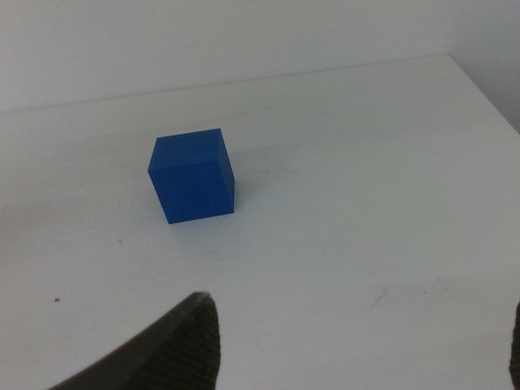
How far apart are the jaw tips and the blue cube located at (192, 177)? About 27.3 cm.
